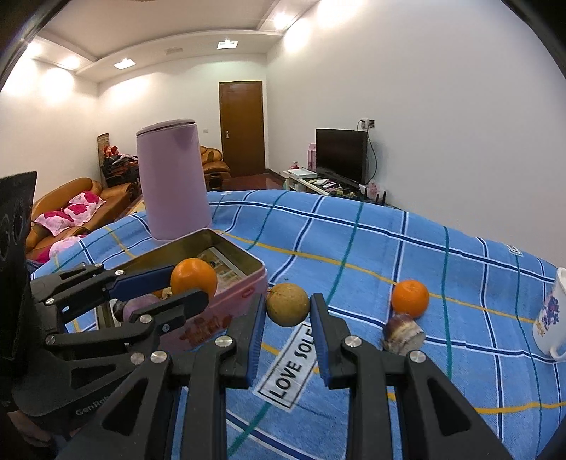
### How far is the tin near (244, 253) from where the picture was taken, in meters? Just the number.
0.262

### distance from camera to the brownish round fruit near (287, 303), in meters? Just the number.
0.110

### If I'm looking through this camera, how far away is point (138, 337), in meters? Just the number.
0.081

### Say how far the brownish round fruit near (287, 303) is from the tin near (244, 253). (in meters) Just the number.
0.161

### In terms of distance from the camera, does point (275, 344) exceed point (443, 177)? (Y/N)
N.

